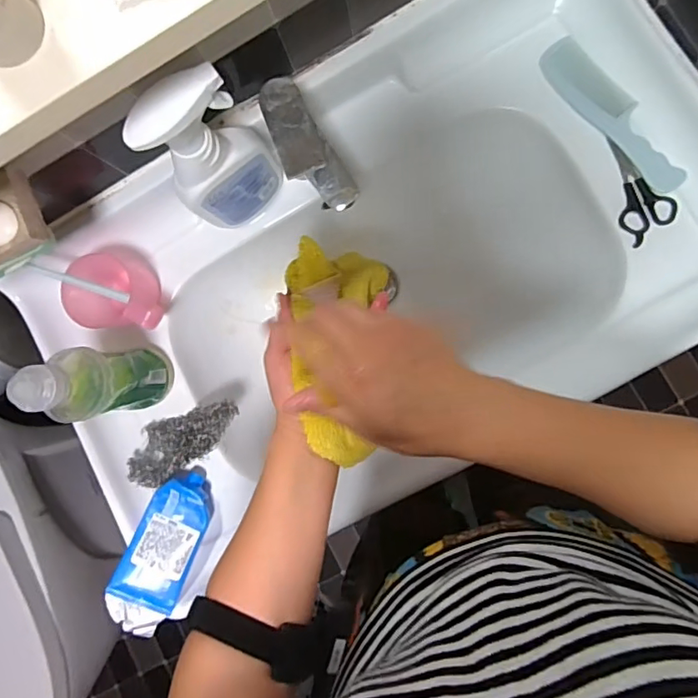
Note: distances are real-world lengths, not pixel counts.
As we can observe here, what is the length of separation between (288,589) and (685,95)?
63.2 centimetres

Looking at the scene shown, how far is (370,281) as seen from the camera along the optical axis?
0.488m

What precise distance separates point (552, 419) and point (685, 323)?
1.220ft

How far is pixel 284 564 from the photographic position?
1.329ft

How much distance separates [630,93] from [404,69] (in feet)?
0.864

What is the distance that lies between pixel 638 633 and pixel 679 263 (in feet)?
1.525

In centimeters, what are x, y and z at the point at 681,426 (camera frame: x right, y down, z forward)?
(19.1, 4.2, 31.5)

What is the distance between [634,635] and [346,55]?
585mm

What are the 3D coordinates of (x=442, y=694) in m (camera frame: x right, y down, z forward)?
(0.046, 0.173, 0.286)

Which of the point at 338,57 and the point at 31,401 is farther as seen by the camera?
the point at 338,57

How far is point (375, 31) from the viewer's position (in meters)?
0.569

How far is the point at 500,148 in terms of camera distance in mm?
660

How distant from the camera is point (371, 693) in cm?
30.6

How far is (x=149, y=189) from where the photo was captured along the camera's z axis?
0.606 metres

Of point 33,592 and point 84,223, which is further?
point 33,592

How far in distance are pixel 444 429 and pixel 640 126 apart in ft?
1.630

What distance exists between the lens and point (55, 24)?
276 millimetres

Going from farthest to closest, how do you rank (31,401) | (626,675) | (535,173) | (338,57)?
(535,173) > (338,57) > (31,401) > (626,675)

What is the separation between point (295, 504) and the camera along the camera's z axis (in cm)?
42.4

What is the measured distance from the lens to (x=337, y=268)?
0.497 m

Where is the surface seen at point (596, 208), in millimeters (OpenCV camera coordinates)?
(295, -173, 624)

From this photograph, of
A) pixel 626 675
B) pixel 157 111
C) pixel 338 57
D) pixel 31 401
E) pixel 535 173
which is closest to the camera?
pixel 626 675

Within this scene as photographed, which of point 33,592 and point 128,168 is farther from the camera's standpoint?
point 33,592
